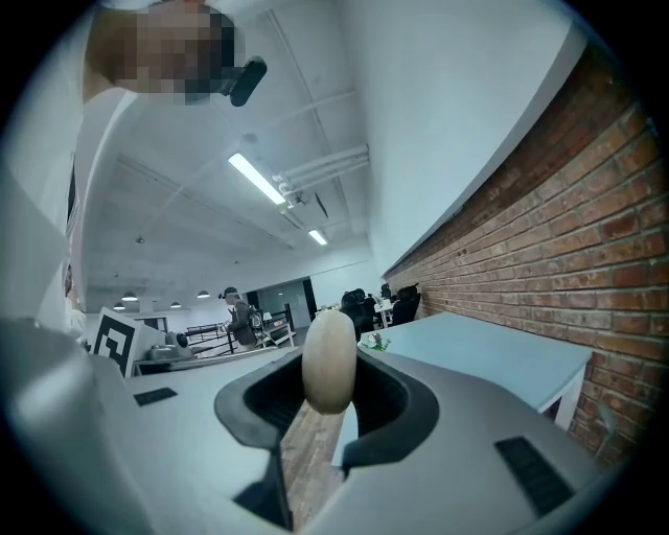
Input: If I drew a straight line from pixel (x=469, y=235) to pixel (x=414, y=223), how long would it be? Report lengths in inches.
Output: approx. 19.6 in
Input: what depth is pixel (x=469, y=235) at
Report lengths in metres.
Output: approx. 0.726 m
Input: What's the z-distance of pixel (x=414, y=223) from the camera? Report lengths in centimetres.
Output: approx. 117.2 cm
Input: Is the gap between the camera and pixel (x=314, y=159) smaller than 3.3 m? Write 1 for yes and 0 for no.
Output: 1
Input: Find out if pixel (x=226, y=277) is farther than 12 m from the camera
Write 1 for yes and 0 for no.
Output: 0
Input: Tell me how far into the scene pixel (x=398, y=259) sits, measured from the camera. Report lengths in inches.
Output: approx. 82.4 in
